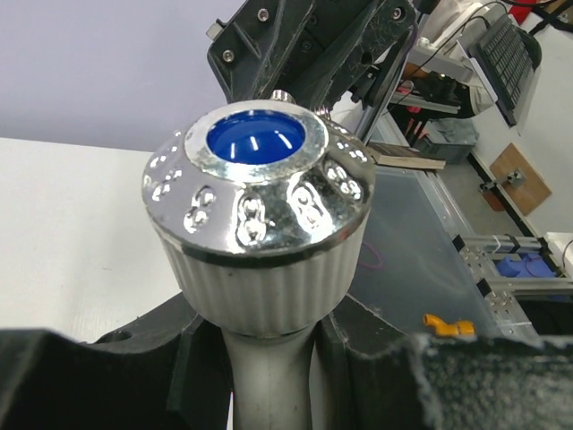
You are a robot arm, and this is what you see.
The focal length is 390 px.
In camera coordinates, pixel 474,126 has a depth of 287cm.
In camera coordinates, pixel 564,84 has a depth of 225cm.
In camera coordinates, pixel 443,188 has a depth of 105cm.
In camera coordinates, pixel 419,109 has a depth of 145cm.
